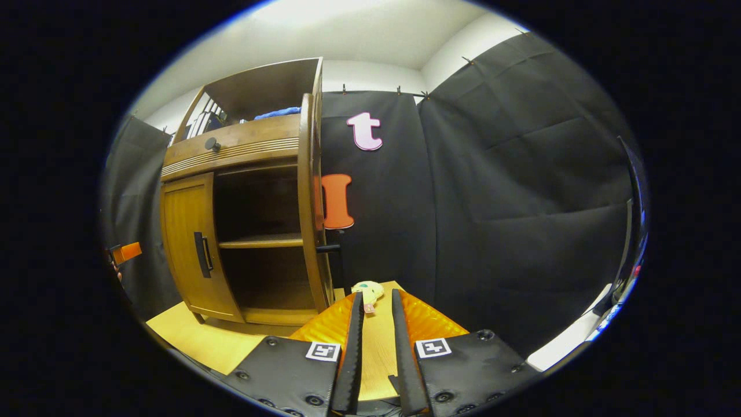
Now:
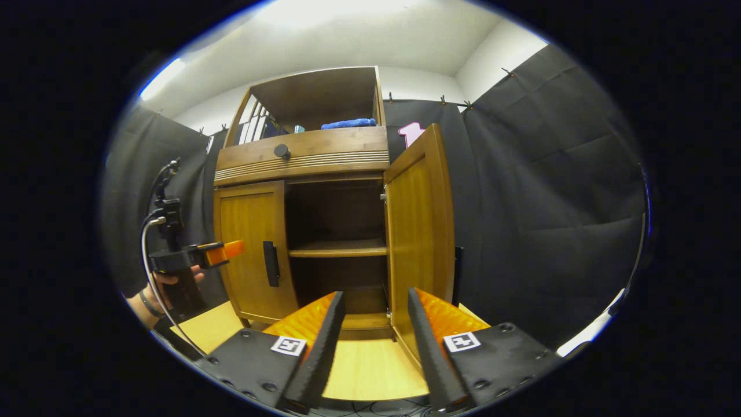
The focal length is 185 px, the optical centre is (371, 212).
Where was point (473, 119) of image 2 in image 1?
[429, 108]
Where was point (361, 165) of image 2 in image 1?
[281, 152]
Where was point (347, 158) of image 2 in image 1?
[269, 146]
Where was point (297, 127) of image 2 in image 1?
[242, 121]
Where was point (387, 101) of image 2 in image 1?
[340, 92]
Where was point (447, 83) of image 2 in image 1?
[410, 76]
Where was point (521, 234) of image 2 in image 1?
[477, 224]
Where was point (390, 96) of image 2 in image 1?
[343, 88]
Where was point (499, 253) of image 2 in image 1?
[454, 245]
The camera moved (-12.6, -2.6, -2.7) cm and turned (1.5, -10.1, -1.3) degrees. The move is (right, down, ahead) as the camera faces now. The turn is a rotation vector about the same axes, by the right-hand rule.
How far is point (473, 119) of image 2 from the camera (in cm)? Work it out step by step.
Match in image 1: (429, 108)
Lens distortion: too large to triangulate
Depth by eye ≈ 99.9 cm
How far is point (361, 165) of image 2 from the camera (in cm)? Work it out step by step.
Match in image 1: (281, 152)
Lens distortion: too large to triangulate
Depth by eye ≈ 46.5 cm
